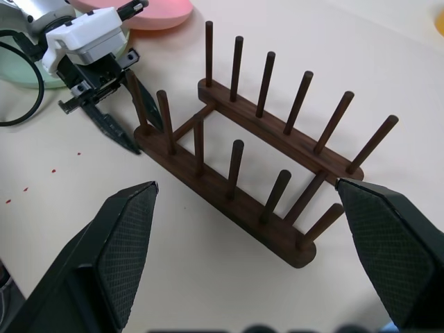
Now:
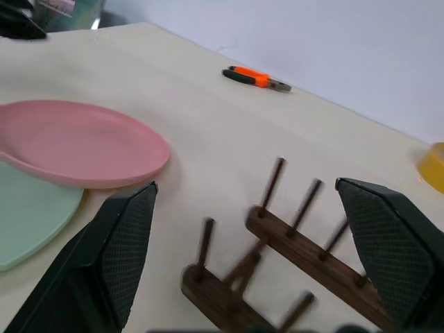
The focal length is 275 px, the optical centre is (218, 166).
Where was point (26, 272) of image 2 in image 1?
[50, 113]
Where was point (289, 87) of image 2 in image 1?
out of view
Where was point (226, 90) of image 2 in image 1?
out of view
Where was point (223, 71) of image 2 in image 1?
out of view
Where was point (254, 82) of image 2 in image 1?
out of view
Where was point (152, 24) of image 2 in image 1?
out of view
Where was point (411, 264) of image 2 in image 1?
on the gripper
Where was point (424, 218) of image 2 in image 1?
on the gripper
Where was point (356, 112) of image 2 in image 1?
out of view
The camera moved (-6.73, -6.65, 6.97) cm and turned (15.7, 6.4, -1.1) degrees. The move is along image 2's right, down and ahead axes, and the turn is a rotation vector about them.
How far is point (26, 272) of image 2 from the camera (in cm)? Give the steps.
Same point in image 1: (50, 113)
Lens distortion: small
Corrected for the turn = (50, 113) rotated by (-15.7, -6.4, 1.1) degrees = (8, 184)
Parallax in y = 184 - 272 = -88 px
Pixels from centre = 184 - 166 = 18 px
Depth = (focal length * move down - pixels from centre * move ahead) / parallax = (275 * (-6.65) - 18 * 6.97) / (-88) = (-1828.75 - 125.46) / (-88) = -1954.21 / (-88) = 22.2 cm
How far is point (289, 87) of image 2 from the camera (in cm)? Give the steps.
Same point in image 1: out of view, so can't triangulate
Depth ≈ 61.2 cm
